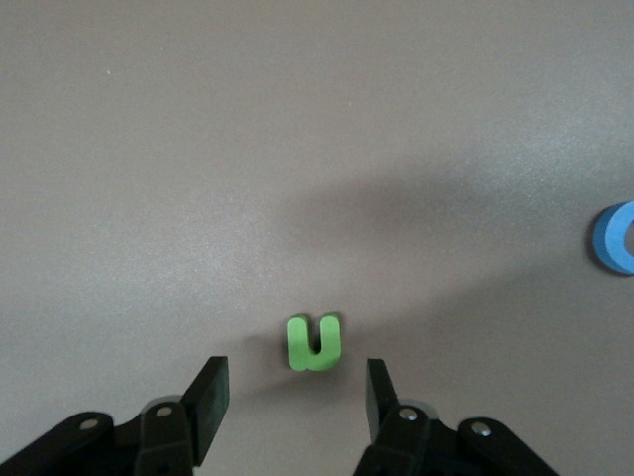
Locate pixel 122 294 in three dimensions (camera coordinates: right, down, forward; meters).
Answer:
(-0.095, 0.025, 0.183)

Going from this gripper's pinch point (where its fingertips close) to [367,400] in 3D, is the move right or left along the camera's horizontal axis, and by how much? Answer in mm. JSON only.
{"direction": "right", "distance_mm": 29}

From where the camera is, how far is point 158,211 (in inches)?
7.14

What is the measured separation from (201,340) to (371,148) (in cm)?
12.0

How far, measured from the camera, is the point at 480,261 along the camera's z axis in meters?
0.173

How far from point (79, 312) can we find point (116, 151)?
0.080 metres

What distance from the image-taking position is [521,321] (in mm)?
173

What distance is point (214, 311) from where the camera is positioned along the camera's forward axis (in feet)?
0.593

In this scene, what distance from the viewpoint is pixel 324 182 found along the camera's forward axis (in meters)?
0.177

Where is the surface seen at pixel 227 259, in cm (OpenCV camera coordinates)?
(-4.3, 0.8, 18.0)

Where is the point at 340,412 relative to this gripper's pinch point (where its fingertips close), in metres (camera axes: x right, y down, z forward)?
(0.020, 0.017, 0.014)

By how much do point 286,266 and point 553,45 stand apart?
0.156 meters

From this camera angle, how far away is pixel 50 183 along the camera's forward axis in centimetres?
18.4

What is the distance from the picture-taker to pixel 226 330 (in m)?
0.181

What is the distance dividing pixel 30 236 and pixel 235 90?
0.122 meters

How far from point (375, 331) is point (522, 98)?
12.5 centimetres

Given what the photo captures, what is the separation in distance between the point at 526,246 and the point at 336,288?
0.088 m

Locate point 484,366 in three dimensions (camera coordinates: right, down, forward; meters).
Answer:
(0.075, 0.057, 0.174)

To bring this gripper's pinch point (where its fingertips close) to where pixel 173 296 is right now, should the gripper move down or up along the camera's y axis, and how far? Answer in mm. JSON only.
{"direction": "up", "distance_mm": 37}

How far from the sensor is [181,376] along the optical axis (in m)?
0.182

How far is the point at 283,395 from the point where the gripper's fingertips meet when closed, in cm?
1.9

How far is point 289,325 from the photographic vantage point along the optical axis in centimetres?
17.2
